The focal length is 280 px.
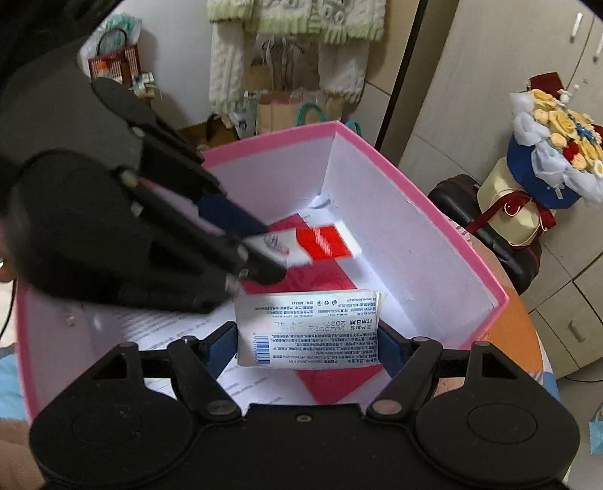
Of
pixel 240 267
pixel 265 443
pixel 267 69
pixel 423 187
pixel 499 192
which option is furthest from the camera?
pixel 267 69

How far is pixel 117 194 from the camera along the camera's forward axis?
7.5 cm

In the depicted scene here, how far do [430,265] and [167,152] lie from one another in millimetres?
195

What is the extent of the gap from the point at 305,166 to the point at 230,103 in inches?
29.53

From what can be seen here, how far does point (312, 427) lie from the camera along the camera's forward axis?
0.053 meters

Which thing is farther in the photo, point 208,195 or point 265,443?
point 208,195

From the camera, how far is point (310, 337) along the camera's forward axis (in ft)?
0.427

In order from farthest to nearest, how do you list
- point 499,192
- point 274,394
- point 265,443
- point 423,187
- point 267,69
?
point 267,69
point 423,187
point 499,192
point 274,394
point 265,443

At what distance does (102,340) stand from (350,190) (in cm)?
27.4

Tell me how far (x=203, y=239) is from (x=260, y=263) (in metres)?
0.045

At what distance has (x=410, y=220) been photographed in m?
0.206

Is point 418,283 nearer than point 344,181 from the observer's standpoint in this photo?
Yes

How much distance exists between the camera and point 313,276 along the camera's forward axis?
26.4 cm

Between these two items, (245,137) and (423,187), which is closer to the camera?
(423,187)

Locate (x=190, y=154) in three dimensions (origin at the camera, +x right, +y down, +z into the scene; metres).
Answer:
(-0.064, -0.062, 0.142)

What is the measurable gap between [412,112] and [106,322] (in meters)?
1.057

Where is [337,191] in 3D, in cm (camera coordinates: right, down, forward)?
(3.5, -7.4, 27.8)

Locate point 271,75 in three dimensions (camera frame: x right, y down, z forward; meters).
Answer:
(-0.157, -0.934, 1.161)

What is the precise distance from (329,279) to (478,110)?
70.9 cm

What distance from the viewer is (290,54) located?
41.90 inches

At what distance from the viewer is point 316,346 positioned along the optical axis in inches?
5.09

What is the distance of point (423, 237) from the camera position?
20.1 cm

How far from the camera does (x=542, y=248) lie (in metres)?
0.610
